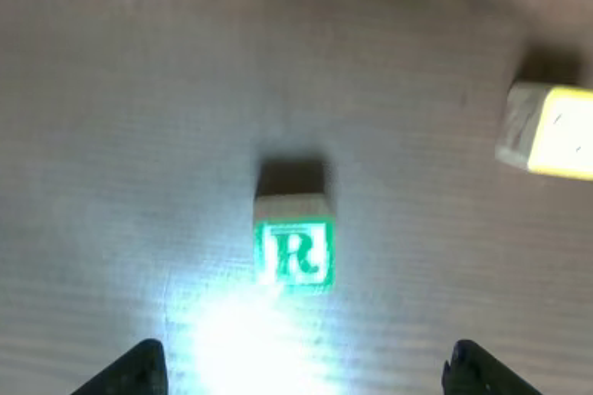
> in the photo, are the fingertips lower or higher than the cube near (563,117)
Lower
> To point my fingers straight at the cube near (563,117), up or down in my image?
Up
